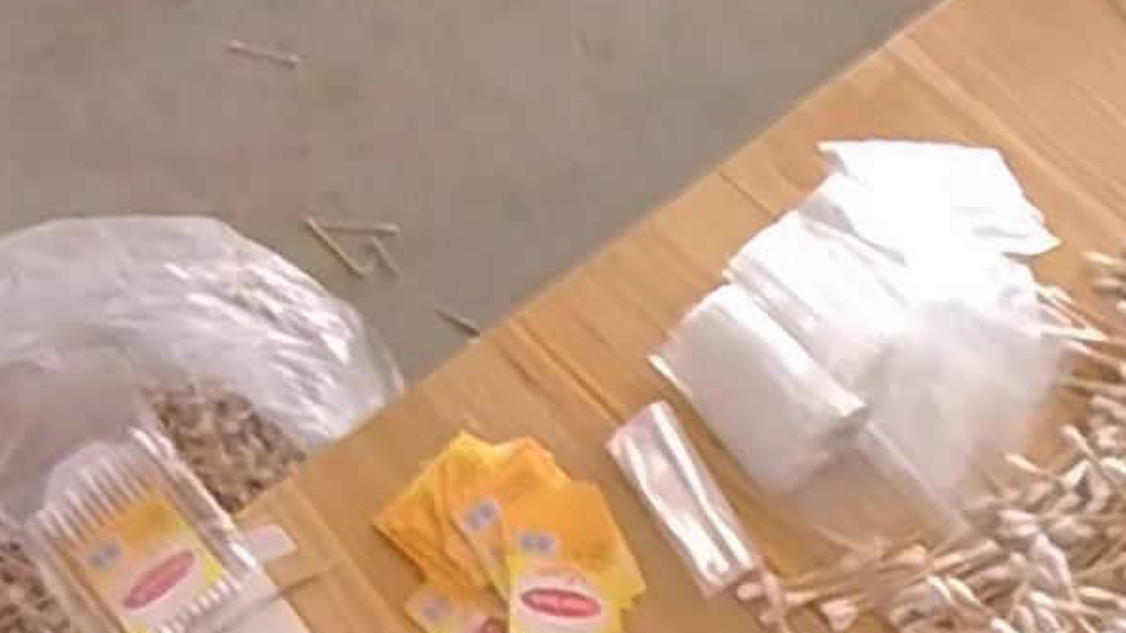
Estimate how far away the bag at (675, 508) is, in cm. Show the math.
Edge pixels: (631, 415), (734, 585)
Physical span ~ 7.1 cm
Apparent span = sqrt((734 - 631)**2 + (585 - 415)**2) = 199 px
Focal length ~ 1360 px
Distance from the camera = focal length * physical span / apparent span = 1360 * 7.1 / 199 = 48.5 cm
